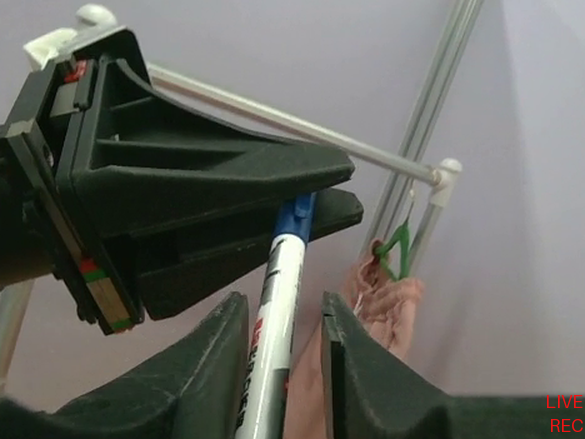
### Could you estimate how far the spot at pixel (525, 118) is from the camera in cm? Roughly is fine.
76

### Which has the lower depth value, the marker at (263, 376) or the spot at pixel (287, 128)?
marker at (263, 376)

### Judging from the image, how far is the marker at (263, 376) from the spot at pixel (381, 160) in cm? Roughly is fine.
55

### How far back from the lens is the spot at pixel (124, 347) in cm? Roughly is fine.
74

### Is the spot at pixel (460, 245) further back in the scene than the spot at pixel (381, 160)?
yes

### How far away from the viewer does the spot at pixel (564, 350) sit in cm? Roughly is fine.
69

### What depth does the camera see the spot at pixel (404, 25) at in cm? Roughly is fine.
79

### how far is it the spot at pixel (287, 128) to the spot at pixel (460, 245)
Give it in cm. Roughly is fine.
40

